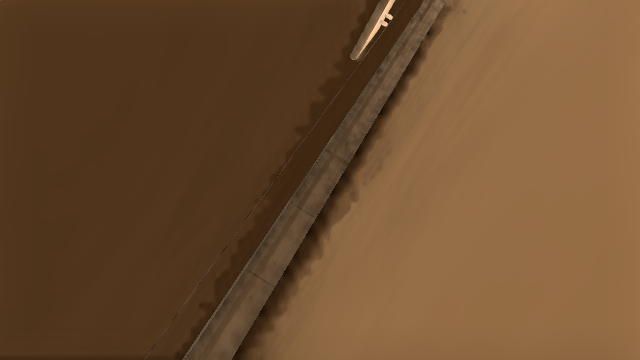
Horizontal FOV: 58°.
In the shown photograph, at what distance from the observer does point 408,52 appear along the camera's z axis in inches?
105.91

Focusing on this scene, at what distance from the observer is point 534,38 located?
0.28 meters

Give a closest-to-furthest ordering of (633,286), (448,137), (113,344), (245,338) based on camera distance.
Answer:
(633,286) < (113,344) < (448,137) < (245,338)

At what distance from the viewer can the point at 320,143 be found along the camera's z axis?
1355 millimetres

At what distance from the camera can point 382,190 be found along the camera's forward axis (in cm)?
51.6

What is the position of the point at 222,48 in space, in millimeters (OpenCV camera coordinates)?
(-31, -42, 181)

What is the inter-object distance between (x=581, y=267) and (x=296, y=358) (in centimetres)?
31.2

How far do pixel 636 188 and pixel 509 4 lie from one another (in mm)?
384

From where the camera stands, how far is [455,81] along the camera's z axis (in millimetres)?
488

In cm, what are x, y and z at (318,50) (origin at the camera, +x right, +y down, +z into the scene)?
(-0.1, -8.8, 38.8)

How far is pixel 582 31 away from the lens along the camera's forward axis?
0.21 metres

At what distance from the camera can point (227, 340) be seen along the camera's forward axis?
1500 mm

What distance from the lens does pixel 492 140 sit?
0.783 feet

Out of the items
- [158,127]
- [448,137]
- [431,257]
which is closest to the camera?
[158,127]

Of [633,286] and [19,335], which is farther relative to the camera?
[19,335]

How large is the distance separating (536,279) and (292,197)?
66.87 inches

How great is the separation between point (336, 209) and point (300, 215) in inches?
32.05

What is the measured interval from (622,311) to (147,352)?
0.48 metres

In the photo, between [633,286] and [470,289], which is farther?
[470,289]

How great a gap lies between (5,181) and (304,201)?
178.6cm

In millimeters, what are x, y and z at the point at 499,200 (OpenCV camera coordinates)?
(57, 7, 182)

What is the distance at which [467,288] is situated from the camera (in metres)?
0.16

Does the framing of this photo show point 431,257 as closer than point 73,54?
No
